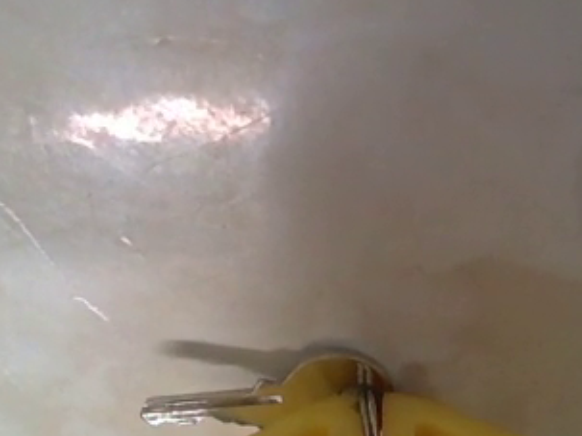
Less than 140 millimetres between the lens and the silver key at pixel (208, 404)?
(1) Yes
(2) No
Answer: 1
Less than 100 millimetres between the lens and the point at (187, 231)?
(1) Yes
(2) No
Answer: 1
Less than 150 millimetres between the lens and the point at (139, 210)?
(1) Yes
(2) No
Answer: 1
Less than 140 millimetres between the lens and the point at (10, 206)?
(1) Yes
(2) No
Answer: 1
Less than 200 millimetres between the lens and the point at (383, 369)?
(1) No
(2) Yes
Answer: 2
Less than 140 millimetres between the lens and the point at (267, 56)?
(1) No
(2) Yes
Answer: 2
